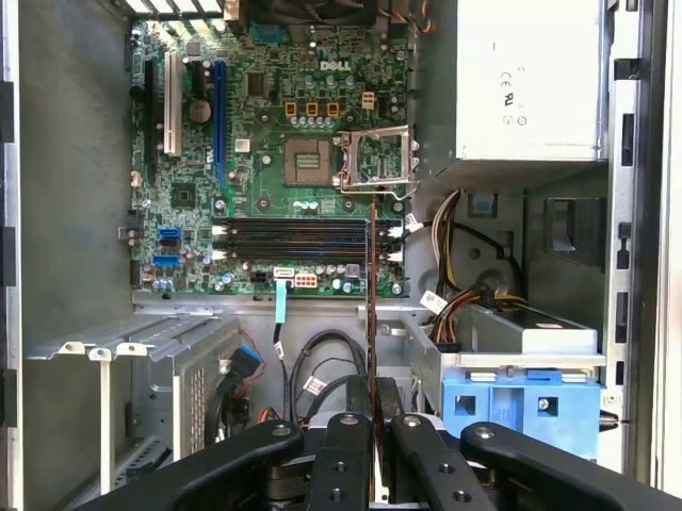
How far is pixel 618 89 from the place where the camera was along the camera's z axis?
21.4 cm

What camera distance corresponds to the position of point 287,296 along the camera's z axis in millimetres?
384

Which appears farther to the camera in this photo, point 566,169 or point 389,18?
point 389,18

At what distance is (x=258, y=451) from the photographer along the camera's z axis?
97mm

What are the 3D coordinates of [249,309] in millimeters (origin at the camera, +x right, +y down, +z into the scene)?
(-85, 45, 391)

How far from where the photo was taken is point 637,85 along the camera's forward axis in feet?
0.699

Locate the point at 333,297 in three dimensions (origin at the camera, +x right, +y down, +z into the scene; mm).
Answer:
(-8, 34, 385)

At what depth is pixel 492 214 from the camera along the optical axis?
1.239 ft

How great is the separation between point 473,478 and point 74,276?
0.314 meters

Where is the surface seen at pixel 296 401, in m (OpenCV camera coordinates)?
(-0.041, 0.128, 0.379)

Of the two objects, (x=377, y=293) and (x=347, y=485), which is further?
(x=377, y=293)

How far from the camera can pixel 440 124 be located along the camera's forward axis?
268 millimetres

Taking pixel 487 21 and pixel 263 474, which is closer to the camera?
pixel 263 474

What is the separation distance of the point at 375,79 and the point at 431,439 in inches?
13.05

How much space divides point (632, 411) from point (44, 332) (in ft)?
1.152

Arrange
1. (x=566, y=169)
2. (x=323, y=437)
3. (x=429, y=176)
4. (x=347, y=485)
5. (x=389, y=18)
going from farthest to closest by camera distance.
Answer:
(x=389, y=18) → (x=429, y=176) → (x=566, y=169) → (x=323, y=437) → (x=347, y=485)

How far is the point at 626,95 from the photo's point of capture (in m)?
0.214

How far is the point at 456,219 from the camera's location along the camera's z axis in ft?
1.238

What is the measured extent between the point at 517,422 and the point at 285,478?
0.546 feet

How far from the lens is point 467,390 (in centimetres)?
21.8

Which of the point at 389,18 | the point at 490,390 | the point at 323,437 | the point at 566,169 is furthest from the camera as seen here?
the point at 389,18

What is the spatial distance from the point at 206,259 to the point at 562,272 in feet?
0.928

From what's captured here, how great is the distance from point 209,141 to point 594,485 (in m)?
0.367
